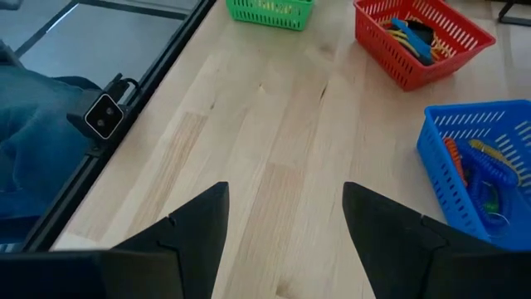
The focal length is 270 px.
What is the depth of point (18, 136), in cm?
48.2
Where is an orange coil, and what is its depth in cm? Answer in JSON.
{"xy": [449, 140], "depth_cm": 26.9}
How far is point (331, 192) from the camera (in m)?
0.296
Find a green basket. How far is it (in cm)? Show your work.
Position in the image: (283, 13)
Edge pixels: (231, 15), (308, 15)
Apparent span = 308 − 231 = 77 px
Real span ≈ 13.0 cm
Distance = focal length × real span / apparent span = 270 × 13.0 / 77 = 45.6 cm
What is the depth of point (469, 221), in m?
0.233
